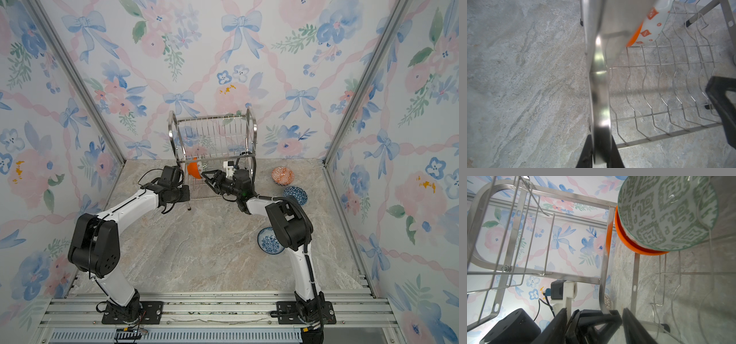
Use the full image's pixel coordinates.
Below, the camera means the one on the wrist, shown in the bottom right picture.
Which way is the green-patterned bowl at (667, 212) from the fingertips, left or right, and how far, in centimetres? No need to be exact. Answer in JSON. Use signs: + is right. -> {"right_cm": 12}
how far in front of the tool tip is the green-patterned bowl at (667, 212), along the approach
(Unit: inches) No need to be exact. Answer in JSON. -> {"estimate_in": 4}
